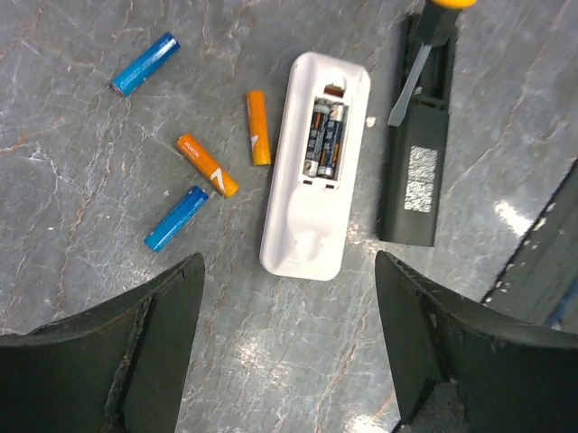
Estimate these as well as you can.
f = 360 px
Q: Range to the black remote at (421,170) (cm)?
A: roughly 22.6 centimeters
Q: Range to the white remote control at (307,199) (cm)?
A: roughly 20.5 centimeters
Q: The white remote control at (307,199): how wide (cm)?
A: roughly 4.8 centimeters
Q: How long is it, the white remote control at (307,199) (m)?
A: roughly 0.129 meters
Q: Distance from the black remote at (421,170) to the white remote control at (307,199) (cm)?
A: roughly 7.9 centimeters
